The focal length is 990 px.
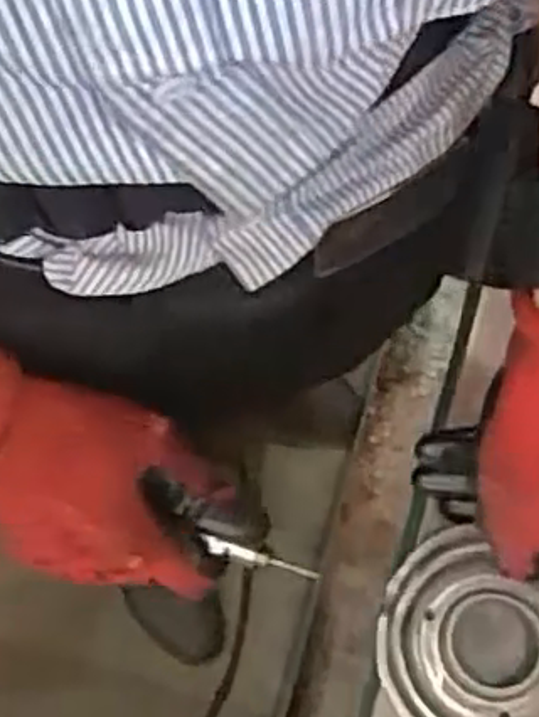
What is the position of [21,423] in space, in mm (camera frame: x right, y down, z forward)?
(-101, 26, 395)

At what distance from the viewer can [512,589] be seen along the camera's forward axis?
45.7 cm

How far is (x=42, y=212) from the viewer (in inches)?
13.36

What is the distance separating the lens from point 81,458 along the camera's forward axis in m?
0.40

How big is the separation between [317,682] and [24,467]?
27.50 inches

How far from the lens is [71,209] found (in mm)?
340

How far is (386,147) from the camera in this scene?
13.98 inches

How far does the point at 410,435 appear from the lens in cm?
111.1

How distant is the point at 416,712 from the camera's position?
17.31 inches

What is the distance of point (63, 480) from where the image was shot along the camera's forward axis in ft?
1.31

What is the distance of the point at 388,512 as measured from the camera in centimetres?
106.8

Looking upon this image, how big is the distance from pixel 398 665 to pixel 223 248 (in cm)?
21.7

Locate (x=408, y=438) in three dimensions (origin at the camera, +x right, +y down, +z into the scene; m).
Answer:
(0.151, 0.089, 1.111)

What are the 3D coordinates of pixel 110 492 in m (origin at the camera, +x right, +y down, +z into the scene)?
(-0.065, 0.055, 0.400)
